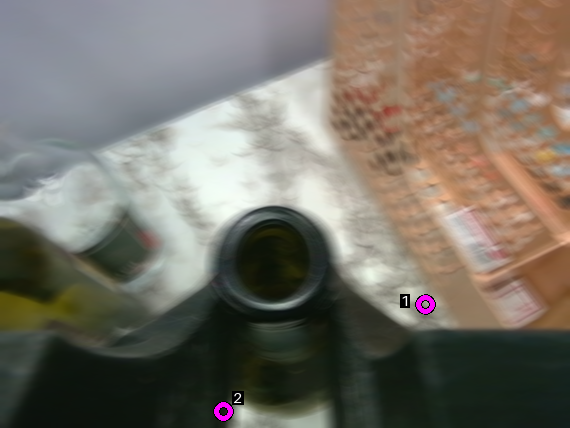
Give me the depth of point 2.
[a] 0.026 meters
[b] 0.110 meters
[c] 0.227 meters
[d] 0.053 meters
[b] 0.110 meters

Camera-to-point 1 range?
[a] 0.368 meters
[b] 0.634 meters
[a] 0.368 meters

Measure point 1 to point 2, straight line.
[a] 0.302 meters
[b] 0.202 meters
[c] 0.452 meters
[a] 0.302 meters

